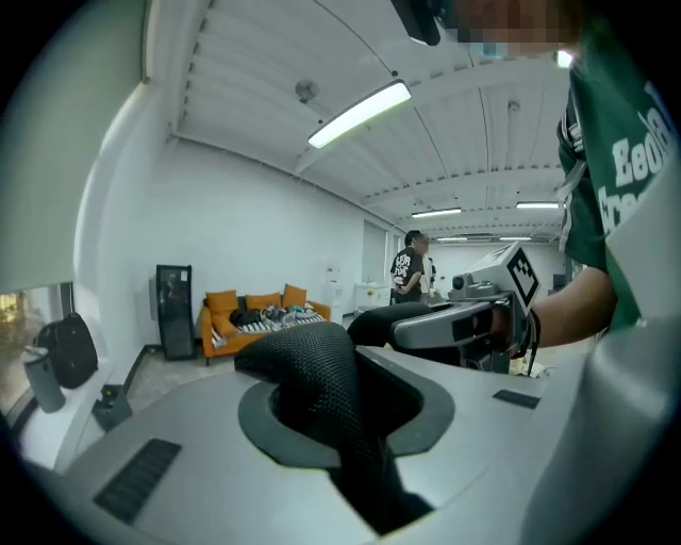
Operator: How far back from the lens is point [297, 121]? Give it in feet.
Robot: 6.0 ft.
Operator: So is point [273, 212] further from the camera than 5 ft, would you say?
Robot: Yes.
Operator: Kindly provide the distance between point [355, 249] and point [271, 224]. Give it in feet.
Robot: 8.0 ft.
Operator: Could you estimate how far point [271, 224] is from the camera? Give it in feet.
Robot: 9.0 ft.
Operator: I want to know how far point [222, 154] is from the camera. Give it in feet.
Robot: 6.6 ft.
Operator: Which one is farther, camera-wise: point [448, 180] or point [342, 225]?
Robot: Point [342, 225].
